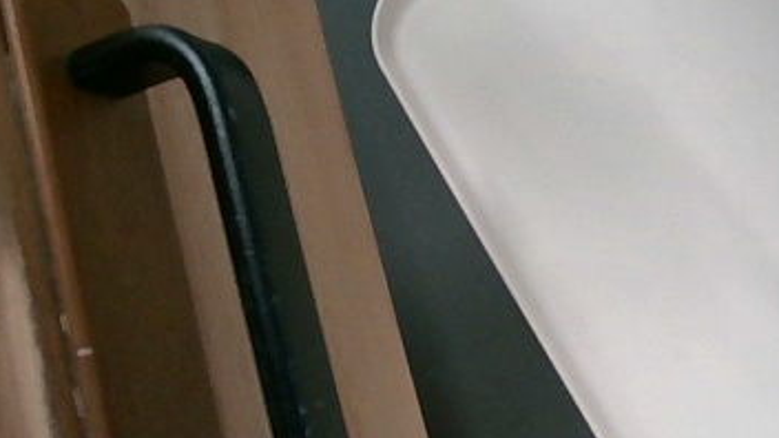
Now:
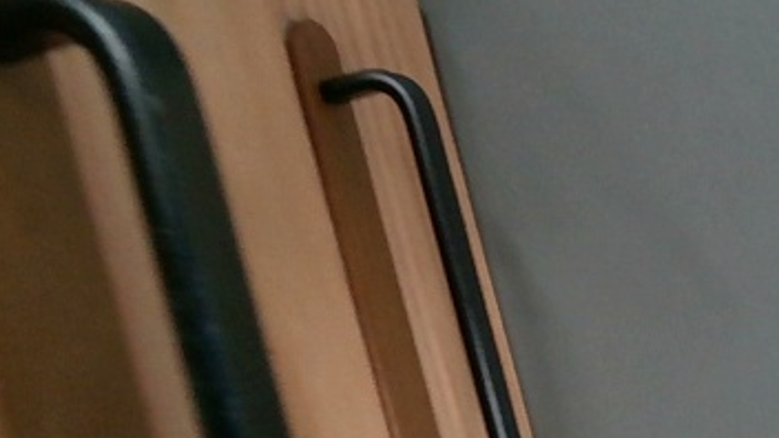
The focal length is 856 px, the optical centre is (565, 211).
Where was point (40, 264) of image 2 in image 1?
moved
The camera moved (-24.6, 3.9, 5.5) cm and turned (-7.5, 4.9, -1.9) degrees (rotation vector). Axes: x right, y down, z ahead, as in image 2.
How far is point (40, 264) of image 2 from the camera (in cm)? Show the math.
In image 1: it moved, so can't triangulate
Depth by eye: about 14.4 cm
